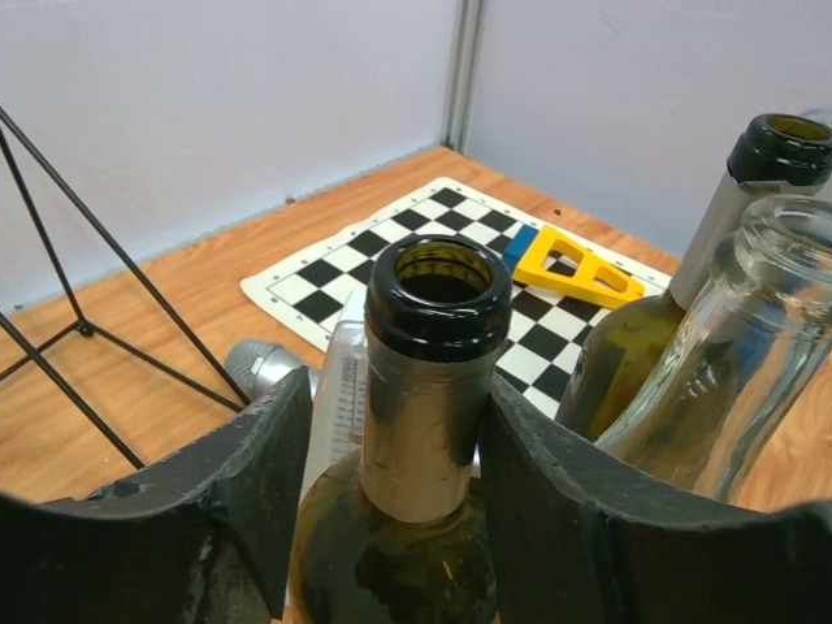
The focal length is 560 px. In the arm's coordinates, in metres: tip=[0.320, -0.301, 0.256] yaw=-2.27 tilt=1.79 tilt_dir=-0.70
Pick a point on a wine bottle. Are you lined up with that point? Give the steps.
Wine bottle: at (391, 564)
Where the gripper would land if lowered straight down: below the image
Offset right in the image: about 0.001 m
Offset up in the image: about -0.035 m, ignoring height (the point only appears above the landing spot because of the viewpoint)
Image right, in the arm's axes = (cos(yaw), sin(yaw)) = (cos(-2.27), sin(-2.27)) = (-0.644, -0.765)
Image up, in the arm's axes = (-sin(yaw), cos(yaw)) = (0.765, -0.644)
Move = offset right * image right + offset up * image up = 0.001 * (-0.644, -0.765) + (-0.035) * (0.765, -0.644) = (-0.027, 0.022) m
New position = tip + move = (0.320, -0.301) + (-0.027, 0.022) = (0.293, -0.279) m
Length of the move = sqrt((-0.027)^2 + 0.022^2) = 0.035 m
Lined up (within 0.02 m)? 0.035 >= 0.02, so no
